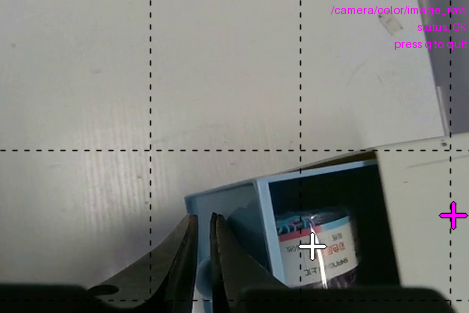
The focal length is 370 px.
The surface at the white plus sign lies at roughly 13.5 centimeters from the camera.
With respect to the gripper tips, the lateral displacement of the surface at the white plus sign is 4.1 centimeters right.
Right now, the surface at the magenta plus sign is 10.0 centimeters from the gripper tips.
